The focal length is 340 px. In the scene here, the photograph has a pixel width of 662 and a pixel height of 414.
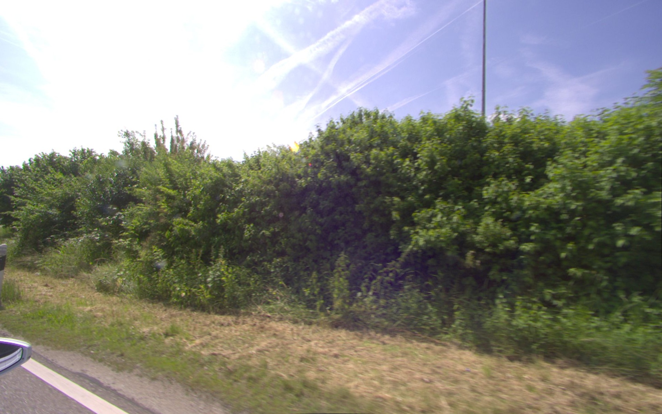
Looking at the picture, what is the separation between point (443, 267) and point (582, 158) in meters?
2.61

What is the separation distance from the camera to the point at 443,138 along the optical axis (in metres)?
6.20

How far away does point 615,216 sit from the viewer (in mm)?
4593

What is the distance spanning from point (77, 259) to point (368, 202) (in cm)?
940

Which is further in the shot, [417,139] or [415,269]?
[417,139]

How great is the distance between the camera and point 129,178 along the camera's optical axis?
11.8 metres

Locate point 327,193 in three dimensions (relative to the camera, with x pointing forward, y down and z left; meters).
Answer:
(6.78, -0.39, 0.08)

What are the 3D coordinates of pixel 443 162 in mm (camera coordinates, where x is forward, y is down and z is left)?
(5641, -819, -1862)

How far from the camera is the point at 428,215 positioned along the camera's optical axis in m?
5.43

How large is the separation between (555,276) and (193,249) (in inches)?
284

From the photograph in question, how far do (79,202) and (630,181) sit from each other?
16210 mm

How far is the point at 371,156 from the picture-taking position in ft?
21.4

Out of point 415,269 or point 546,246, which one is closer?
point 546,246

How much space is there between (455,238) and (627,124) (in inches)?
111

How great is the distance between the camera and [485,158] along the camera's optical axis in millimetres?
6157

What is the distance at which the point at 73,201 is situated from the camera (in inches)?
546

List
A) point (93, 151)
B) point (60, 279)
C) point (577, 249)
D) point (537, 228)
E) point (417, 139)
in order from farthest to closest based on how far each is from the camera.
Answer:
point (93, 151), point (60, 279), point (417, 139), point (537, 228), point (577, 249)

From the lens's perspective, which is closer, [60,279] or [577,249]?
[577,249]

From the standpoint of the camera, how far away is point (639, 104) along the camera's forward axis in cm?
507

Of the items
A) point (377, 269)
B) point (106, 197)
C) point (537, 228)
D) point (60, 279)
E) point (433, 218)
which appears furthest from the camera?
point (106, 197)

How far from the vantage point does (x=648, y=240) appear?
398cm

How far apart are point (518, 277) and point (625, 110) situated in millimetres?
3365

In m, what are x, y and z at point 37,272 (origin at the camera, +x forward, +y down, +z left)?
(10.93, 1.83, 9.49)
